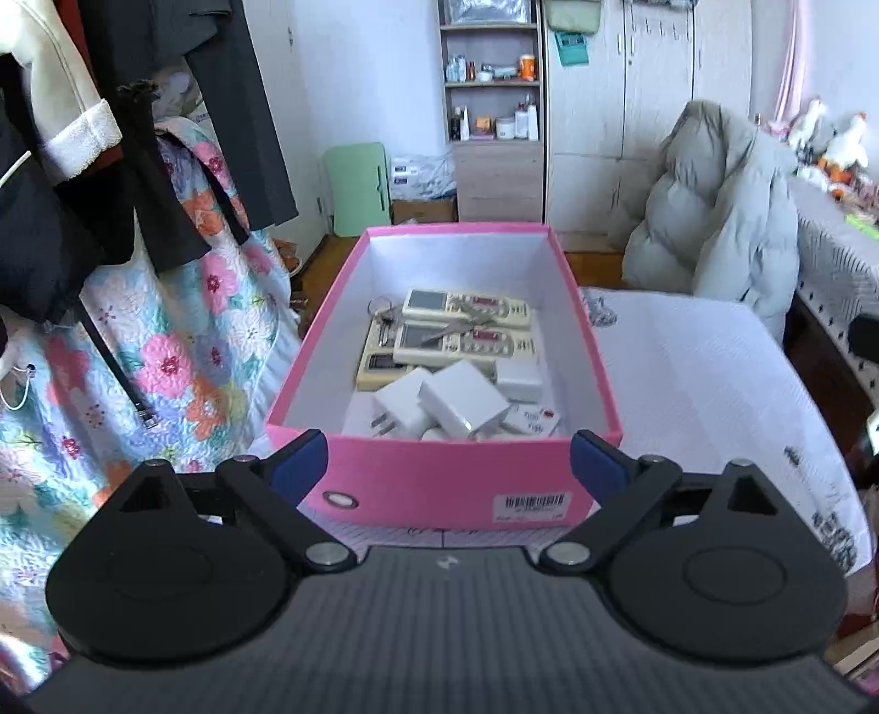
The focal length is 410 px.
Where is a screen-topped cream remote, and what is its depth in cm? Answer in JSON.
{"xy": [432, 306], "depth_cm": 44.8}
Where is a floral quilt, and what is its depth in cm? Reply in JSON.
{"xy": [193, 333], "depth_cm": 90.2}
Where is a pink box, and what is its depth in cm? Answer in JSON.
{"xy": [401, 484], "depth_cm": 22.9}
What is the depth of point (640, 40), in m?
1.36
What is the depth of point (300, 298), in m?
1.65
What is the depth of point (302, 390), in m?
0.27
